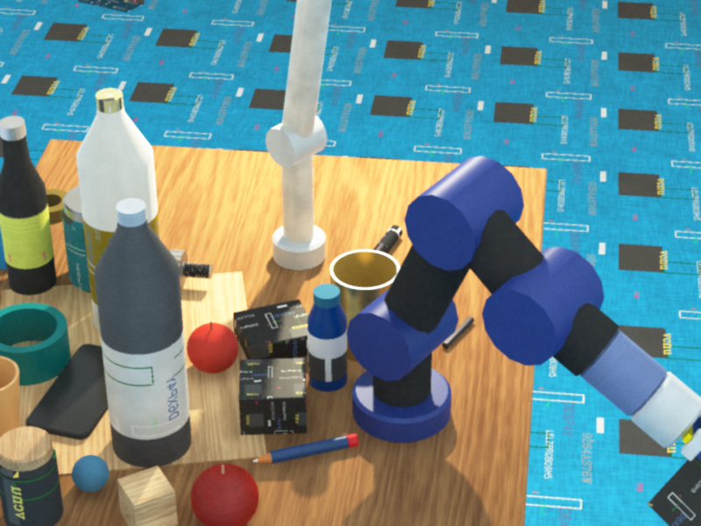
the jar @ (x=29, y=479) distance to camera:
6 feet
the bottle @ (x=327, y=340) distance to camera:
7 feet
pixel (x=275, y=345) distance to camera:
7 feet
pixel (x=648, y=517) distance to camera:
10 feet
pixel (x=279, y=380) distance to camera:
6 feet
